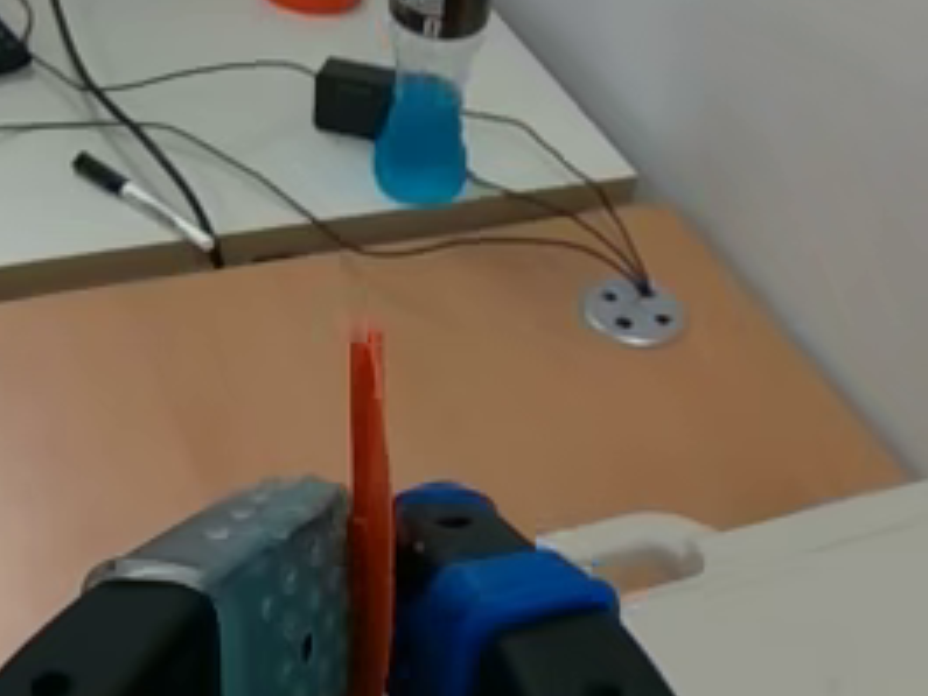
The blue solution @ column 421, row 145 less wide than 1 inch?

No.

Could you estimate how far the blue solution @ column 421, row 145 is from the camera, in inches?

39.3

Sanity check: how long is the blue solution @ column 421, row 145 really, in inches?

3.6

